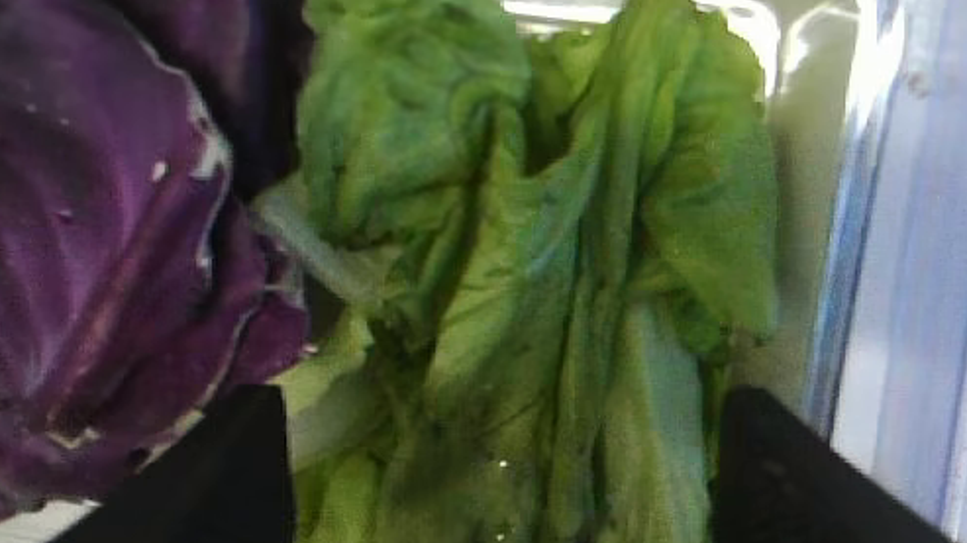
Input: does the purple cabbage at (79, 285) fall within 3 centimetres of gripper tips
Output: no
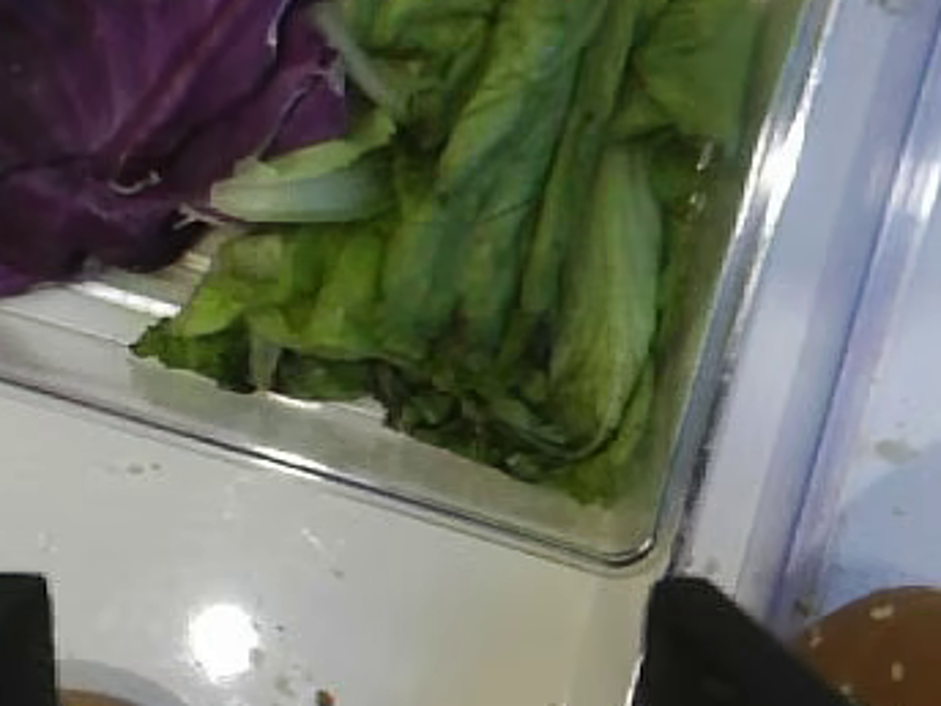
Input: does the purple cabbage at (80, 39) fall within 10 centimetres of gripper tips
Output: no
